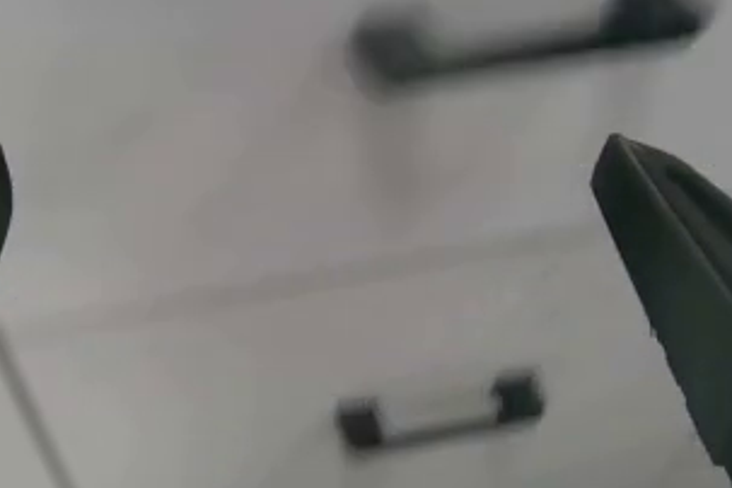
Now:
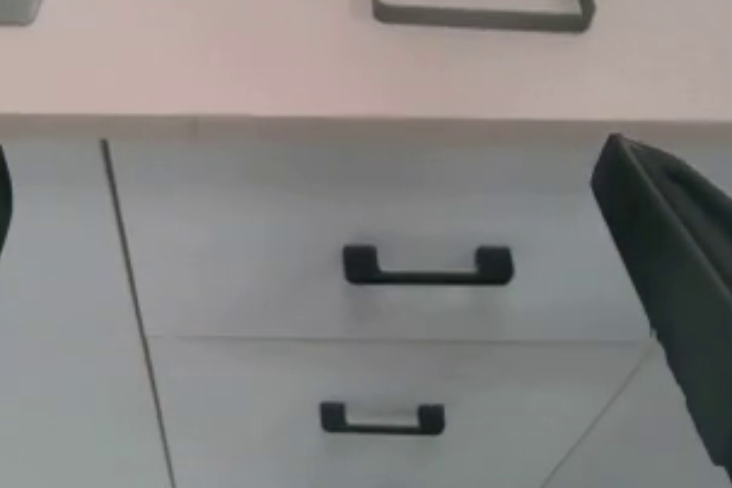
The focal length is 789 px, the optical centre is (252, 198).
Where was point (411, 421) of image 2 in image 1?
[485, 406]
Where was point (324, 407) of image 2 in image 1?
[345, 409]
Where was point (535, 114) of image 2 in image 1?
out of view
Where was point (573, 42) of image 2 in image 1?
out of view
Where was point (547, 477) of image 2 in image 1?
[678, 465]
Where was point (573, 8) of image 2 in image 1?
out of view
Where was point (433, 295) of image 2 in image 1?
[542, 90]
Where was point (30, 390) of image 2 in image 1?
out of view
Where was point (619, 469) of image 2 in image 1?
out of view
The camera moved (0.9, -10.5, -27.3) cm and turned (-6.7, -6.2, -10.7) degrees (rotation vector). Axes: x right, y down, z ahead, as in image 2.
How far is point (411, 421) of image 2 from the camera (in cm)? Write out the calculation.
Same point in image 1: (485, 406)
Lens distortion: small
Corrected for the turn = (485, 406) rotated by (6.7, 6.2, 10.7) degrees = (538, 363)
Disparity in x = 538 - 411 = 127 px
Pixels from centre = 538 - 252 = 286 px
Depth = (focal length · move right - pixels from centre · move ahead) / disparity = (789 · 0.9 - 286 · (-27.3)) / 127 = (710.1 - (-7807.8)) / 127 = 8517.9 / 127 = 67.1 cm
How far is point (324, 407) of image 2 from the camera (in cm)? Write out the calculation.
Same point in image 1: (345, 409)
Lens distortion: small
Corrected for the turn = (345, 409) rotated by (6.7, 6.2, 10.7) degrees = (397, 337)
Disparity in x = 397 - 324 = 73 px
Pixels from centre = 397 - 252 = 145 px
Depth = (focal length · move right - pixels from centre · move ahead) / disparity = (789 · 0.9 - 145 · (-27.3)) / 73 = (710.1 - (-3958.5)) / 73 = 4668.6 / 73 = 64.0 cm
